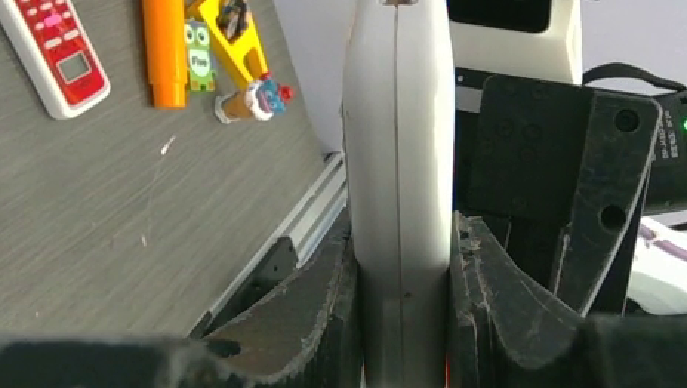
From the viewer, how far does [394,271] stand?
10.8cm

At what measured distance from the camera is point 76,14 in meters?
0.506

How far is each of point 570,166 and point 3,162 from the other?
372 mm

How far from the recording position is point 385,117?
0.094 m

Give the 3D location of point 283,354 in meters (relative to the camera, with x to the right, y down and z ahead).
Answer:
(-0.006, 0.017, 0.071)

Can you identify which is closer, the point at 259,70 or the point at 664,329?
the point at 664,329

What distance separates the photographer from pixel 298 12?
835 mm

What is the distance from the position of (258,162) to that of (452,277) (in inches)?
24.73

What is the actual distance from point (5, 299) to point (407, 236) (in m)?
0.397

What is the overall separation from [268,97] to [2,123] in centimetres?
25.1

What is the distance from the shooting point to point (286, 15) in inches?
33.05

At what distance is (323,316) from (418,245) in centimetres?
2.5

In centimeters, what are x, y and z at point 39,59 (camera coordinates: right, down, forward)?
(-20.3, -9.1, 45.2)

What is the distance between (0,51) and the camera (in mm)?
443

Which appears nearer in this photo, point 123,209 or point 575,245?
point 575,245

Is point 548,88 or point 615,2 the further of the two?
point 615,2

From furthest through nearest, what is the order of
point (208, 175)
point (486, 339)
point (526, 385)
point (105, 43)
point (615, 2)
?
point (615, 2), point (208, 175), point (105, 43), point (486, 339), point (526, 385)

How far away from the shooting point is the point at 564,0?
220 millimetres

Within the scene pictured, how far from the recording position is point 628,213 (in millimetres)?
190

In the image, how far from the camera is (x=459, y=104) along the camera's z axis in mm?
236

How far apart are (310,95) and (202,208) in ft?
0.983

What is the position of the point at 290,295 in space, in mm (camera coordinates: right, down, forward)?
(-7, 14, 94)

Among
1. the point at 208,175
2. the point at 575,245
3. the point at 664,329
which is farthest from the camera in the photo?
the point at 208,175
